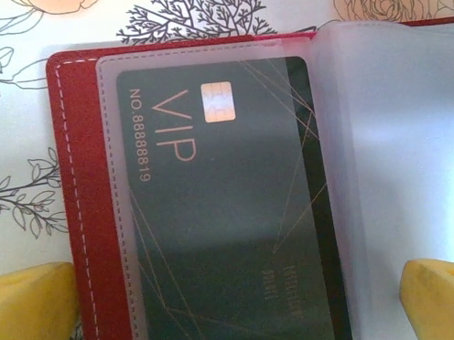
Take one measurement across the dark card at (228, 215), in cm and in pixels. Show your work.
Physical span ~ 5.3 cm
Edge pixels: (136, 227), (329, 203)
Span in pixels = sqrt((329 - 136)**2 + (227 - 203)**2) = 194 px
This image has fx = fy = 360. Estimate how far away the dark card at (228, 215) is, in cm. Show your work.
Distance = focal length * physical span / span in pixels = 360 * 5.3 / 194 = 9.8 cm
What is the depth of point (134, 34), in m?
0.11
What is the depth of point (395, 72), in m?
0.10
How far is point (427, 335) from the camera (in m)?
0.09
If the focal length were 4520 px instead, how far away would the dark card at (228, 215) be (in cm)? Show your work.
Distance = focal length * physical span / span in pixels = 4520 * 5.3 / 194 = 123.5 cm
